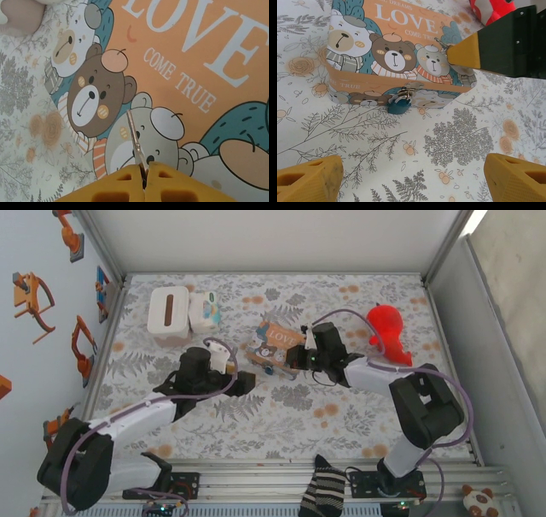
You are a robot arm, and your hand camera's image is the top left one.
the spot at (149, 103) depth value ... 10.9 centimetres.
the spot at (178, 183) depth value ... 7.6 centimetres.
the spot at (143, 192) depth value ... 7.1 centimetres.
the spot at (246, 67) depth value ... 8.4 centimetres.
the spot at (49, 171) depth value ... 28.6 centimetres.
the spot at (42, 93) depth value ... 32.9 centimetres.
